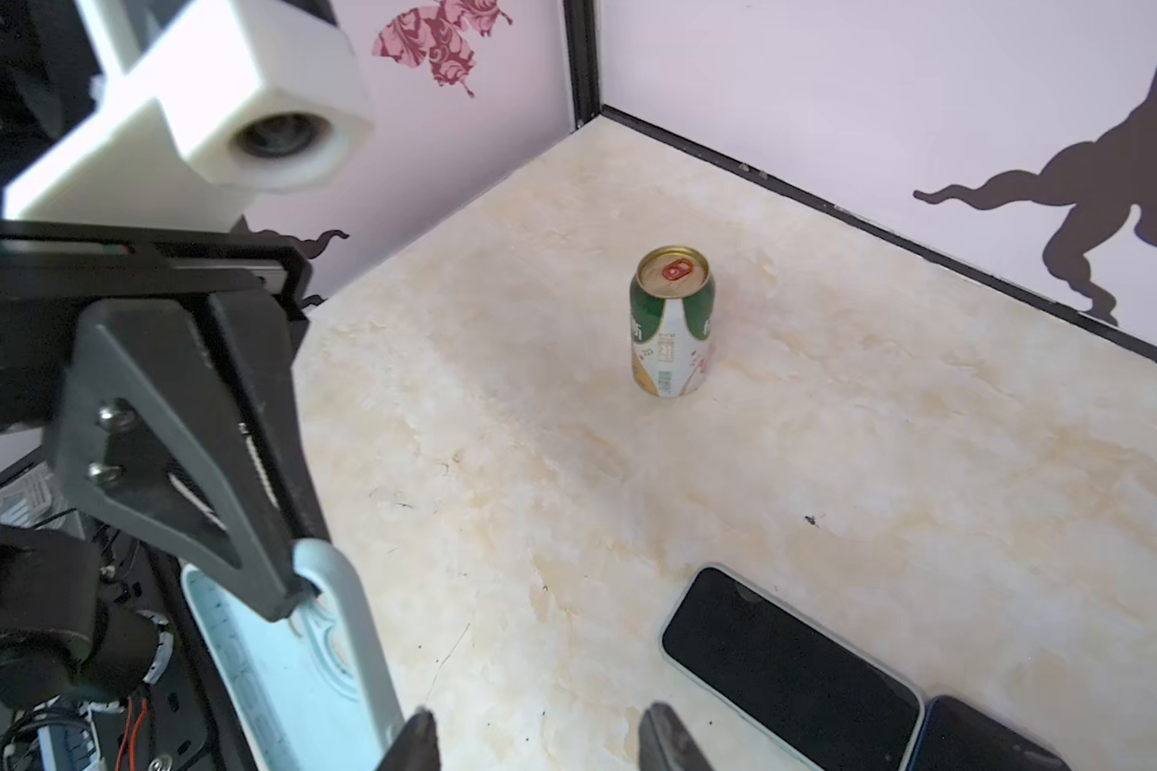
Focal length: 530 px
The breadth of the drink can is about 6 cm.
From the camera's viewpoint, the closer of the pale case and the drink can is the pale case.
